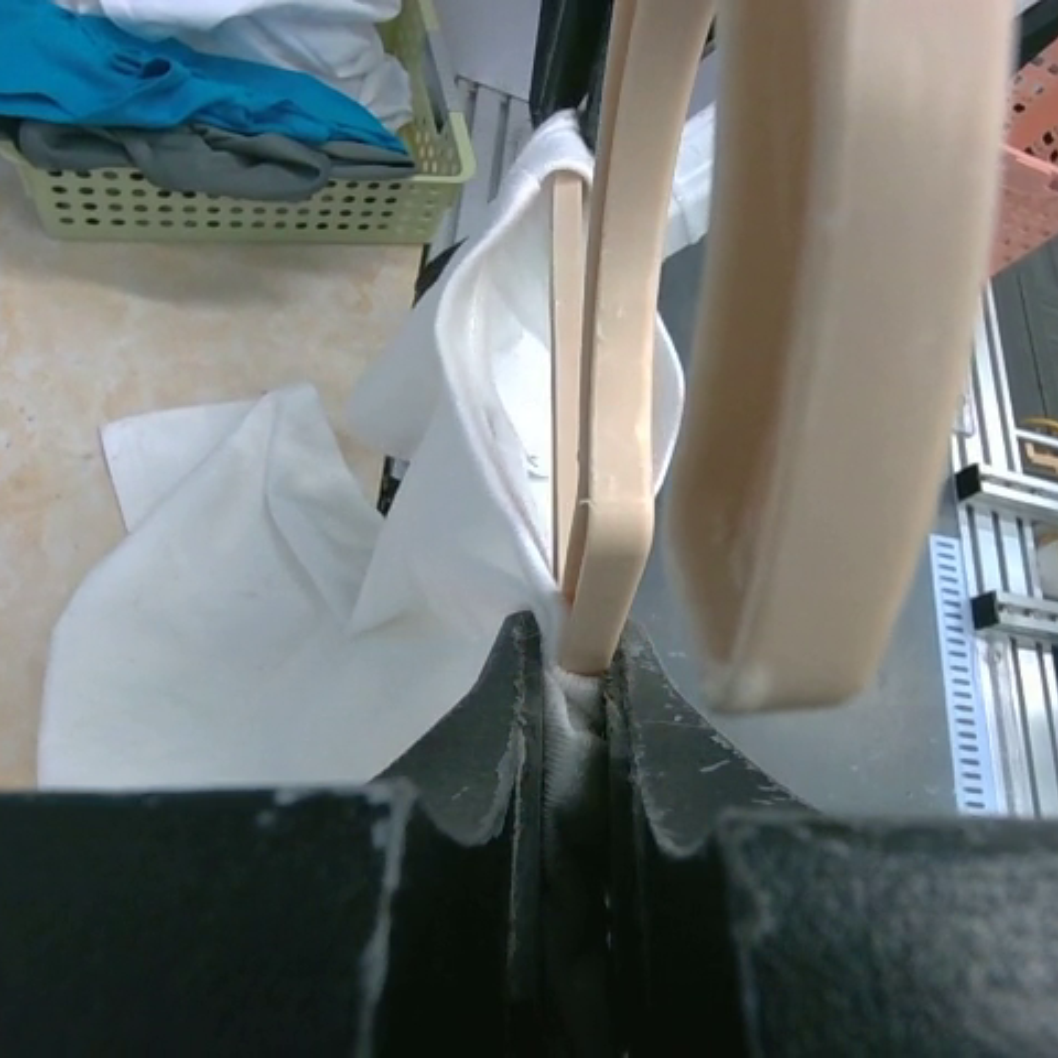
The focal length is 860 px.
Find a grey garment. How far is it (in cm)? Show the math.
Position in the image: (206, 159)
Edges: (163, 187), (169, 130)
Size in pixels = sqrt((169 - 163)^2 + (187 - 130)^2) = 57 px
Physical size ≈ 3.5 cm
Distance from the camera = focal length * physical size / size in pixels = 860 * 3.5 / 57 = 52.8 cm
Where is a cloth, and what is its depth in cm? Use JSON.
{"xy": [34, 60], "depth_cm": 48.9}
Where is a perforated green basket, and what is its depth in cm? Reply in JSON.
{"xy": [104, 203], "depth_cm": 54.9}
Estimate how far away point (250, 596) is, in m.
0.538
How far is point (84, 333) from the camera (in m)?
0.558
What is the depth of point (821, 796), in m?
0.634
